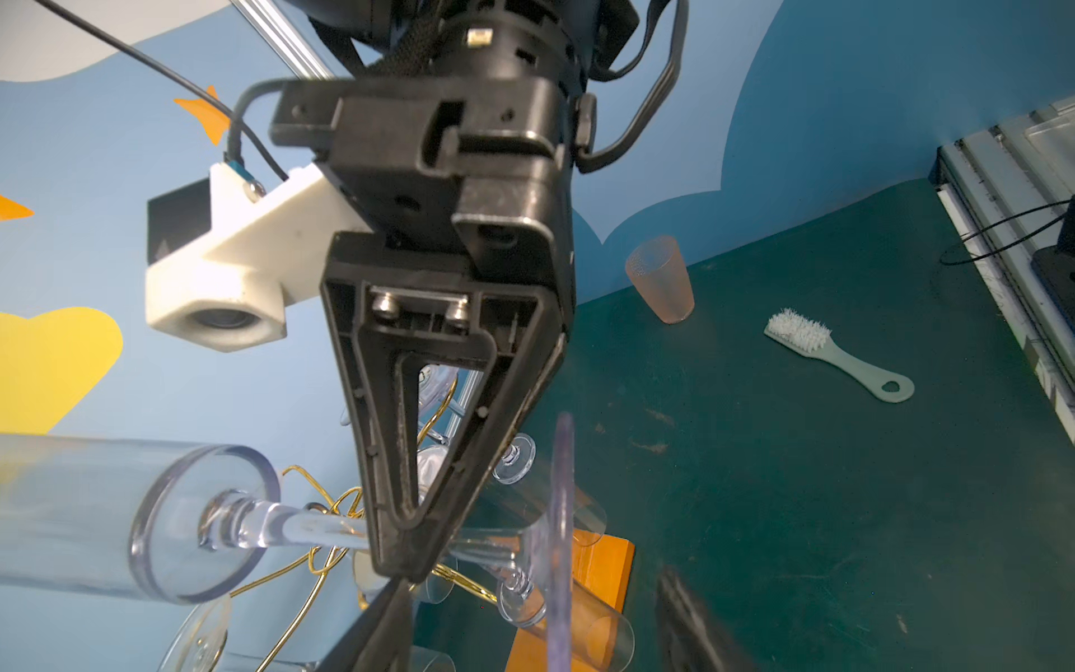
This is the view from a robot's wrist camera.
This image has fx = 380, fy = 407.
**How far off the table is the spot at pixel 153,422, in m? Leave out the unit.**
0.409

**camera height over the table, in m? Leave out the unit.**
0.445

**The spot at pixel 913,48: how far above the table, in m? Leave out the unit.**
0.148

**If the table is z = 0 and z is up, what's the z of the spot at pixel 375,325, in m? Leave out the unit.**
0.413

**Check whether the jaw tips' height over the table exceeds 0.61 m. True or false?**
False.

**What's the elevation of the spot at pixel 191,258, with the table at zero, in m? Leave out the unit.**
0.455

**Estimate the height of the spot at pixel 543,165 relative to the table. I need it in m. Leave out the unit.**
0.418

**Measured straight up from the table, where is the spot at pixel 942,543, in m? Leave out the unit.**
0.000

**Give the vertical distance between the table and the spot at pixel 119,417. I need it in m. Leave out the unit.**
0.433

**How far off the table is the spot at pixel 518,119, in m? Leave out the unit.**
0.427

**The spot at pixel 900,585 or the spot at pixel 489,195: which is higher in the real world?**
spot at pixel 489,195

